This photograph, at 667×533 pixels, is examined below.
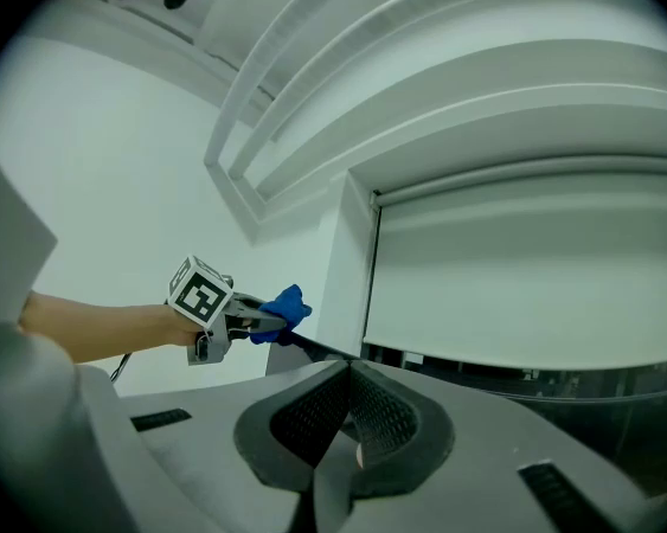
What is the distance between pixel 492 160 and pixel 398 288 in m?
0.557

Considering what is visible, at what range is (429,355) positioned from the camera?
1.499 ft

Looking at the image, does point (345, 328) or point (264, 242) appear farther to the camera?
point (264, 242)

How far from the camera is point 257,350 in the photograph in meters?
0.888

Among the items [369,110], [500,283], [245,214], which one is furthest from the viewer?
[245,214]

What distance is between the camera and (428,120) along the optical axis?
0.450m

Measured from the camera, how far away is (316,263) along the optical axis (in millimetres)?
609

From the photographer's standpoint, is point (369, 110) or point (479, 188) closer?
point (479, 188)

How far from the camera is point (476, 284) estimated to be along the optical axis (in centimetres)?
41.9

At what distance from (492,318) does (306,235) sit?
2.405ft

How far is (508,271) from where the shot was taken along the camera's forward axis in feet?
1.188

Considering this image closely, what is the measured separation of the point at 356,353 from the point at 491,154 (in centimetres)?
85.2

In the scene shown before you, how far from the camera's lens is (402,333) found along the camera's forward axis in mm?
539

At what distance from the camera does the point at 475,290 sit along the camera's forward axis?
1.369ft

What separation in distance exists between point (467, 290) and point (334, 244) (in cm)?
43.6

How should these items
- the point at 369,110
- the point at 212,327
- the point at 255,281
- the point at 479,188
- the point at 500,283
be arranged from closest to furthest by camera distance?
1. the point at 212,327
2. the point at 500,283
3. the point at 479,188
4. the point at 369,110
5. the point at 255,281

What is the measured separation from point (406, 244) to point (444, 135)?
38.7 centimetres

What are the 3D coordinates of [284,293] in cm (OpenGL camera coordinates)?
(-9.0, -4.8, -32.4)

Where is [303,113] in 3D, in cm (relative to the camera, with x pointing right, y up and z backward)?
(-22.1, 104.4, -101.9)

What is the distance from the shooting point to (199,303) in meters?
0.212

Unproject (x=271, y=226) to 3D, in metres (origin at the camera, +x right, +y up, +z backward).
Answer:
(-0.388, 0.250, -1.102)

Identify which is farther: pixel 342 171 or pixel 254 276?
pixel 254 276

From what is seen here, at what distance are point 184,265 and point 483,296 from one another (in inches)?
26.15
